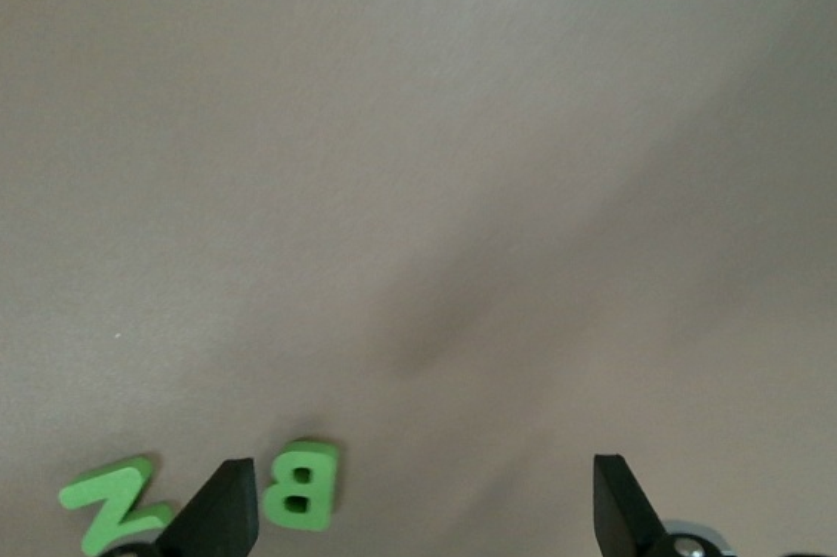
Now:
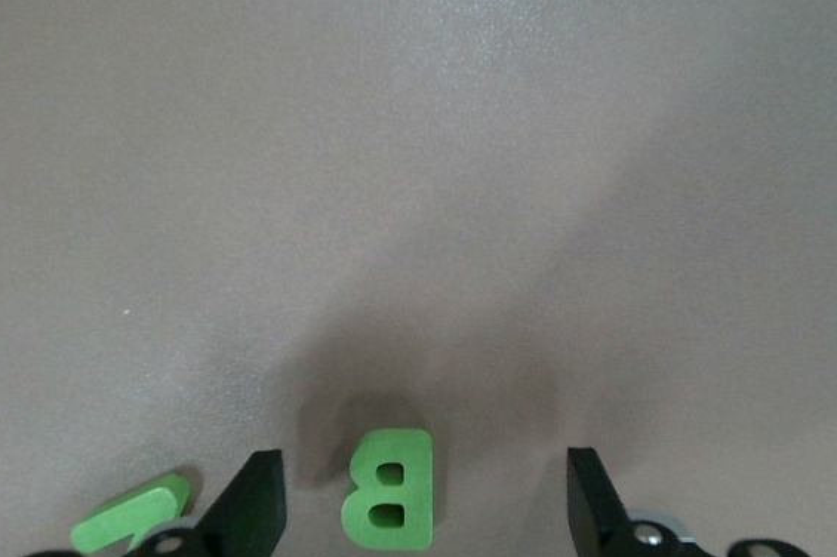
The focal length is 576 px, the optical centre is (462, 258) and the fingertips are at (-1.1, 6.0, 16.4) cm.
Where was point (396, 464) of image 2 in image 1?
[307, 468]
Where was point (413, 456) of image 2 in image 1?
[321, 464]
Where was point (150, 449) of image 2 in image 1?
[125, 437]
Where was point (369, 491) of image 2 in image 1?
[285, 485]
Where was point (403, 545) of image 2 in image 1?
[306, 526]
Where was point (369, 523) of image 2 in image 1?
[283, 508]
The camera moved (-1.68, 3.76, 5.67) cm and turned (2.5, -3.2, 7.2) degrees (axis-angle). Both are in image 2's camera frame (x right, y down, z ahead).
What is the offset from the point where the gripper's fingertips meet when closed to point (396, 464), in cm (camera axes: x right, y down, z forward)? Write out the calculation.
Match in image 1: (307, 468)
Lens distortion: small
Corrected for the turn = (307, 468) rotated by (-2.5, 3.2, -7.2) degrees = (368, 510)
Disparity in y = 510 - 464 = 46 px
Pixels from centre = 510 - 258 = 252 px
Depth = (focal length * move down - pixels from centre * move ahead) / disparity = (576 * 3.76 - 252 * 5.67) / 46 = (2165.76 - 1428.84) / 46 = 736.92 / 46 = 16.0 cm
Right of the camera = (x - centre x) * depth / focal length = (396 - 462) * 16.0 / 576 = -1.8 cm
Down from the camera = (y - centre y) * depth / focal length = (464 - 258) * 16.0 / 576 = 5.7 cm
Offset = (right, down, depth) - fingertips = (-1.8, 5.7, 16.0) - (-1.1, 6.0, 16.4) = (-0.7, -0.3, -0.4) cm
Would the fingertips close on that exact spot? yes
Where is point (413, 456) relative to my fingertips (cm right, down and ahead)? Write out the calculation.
Match in image 1: (321, 464)
Lens distortion: small
Corrected for the turn = (321, 464) rotated by (-2.5, 3.2, -7.2) degrees = (381, 505)
Disparity in y = 505 - 456 = 49 px
Pixels from centre = 505 - 258 = 247 px
Depth = (focal length * move down - pixels from centre * move ahead) / disparity = (576 * 3.76 - 247 * 5.67) / 49 = (2165.76 - 1400.49) / 49 = 765.27 / 49 = 15.6 cm
Right of the camera = (x - centre x) * depth / focal length = (413 - 462) * 15.6 / 576 = -1.3 cm
Down from the camera = (y - centre y) * depth / focal length = (456 - 258) * 15.6 / 576 = 5.4 cm
Offset = (right, down, depth) - fingertips = (-1.3, 5.4, 15.6) - (-1.1, 6.0, 16.4) = (-0.2, -0.6, -0.8) cm
Would the fingertips close on that exact spot? yes
